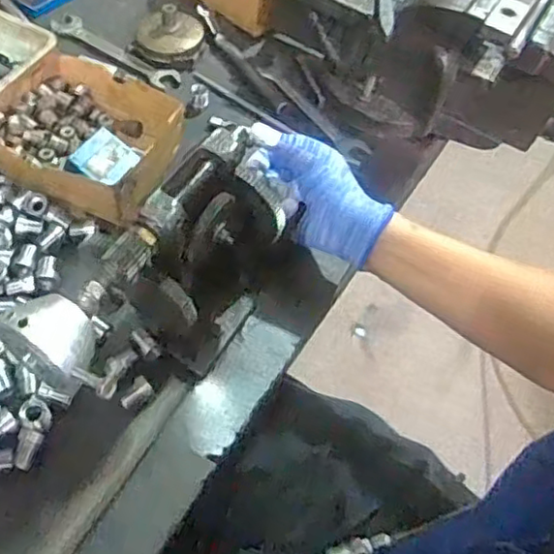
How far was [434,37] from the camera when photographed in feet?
1.966

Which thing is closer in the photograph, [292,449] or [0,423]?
[0,423]

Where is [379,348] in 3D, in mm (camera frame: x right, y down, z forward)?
(183, 124, 1225)

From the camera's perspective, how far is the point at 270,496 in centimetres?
55.8

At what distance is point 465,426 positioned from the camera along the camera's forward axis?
115.0cm

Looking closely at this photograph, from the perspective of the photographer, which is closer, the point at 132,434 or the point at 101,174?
the point at 132,434

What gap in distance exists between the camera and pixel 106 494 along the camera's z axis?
442 mm

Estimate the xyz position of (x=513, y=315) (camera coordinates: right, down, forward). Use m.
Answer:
(0.172, 0.025, 0.496)

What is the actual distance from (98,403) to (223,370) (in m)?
0.099

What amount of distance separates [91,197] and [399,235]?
0.860 feet

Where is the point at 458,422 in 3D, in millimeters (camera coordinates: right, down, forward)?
(302, 239, 1156)

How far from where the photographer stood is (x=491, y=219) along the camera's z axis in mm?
1450

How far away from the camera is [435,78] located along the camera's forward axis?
2.096 ft

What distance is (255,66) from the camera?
70.8cm

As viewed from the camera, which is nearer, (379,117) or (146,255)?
(146,255)

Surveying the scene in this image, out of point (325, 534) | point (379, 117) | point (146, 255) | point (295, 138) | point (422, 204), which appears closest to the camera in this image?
point (146, 255)

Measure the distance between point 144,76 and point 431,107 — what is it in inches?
12.19

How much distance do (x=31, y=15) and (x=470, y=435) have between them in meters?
0.939

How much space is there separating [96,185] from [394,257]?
10.01 inches

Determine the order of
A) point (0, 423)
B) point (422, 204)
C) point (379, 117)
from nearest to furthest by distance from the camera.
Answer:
point (0, 423), point (379, 117), point (422, 204)

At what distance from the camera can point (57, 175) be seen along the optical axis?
53.6 centimetres

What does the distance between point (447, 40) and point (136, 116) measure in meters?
0.308

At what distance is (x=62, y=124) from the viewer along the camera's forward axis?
0.593m
